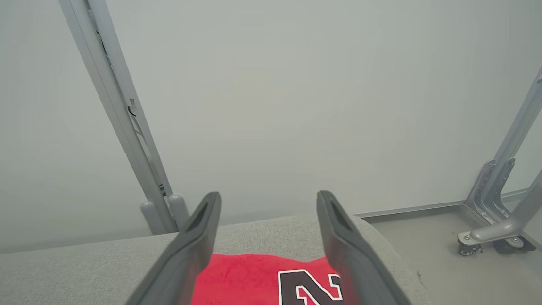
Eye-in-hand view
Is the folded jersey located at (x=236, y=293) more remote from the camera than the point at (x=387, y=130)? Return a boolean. False
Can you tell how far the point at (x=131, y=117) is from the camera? Around 0.536m.
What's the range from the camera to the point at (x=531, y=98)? Around 0.650m.
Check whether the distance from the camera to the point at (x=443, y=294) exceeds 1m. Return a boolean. False
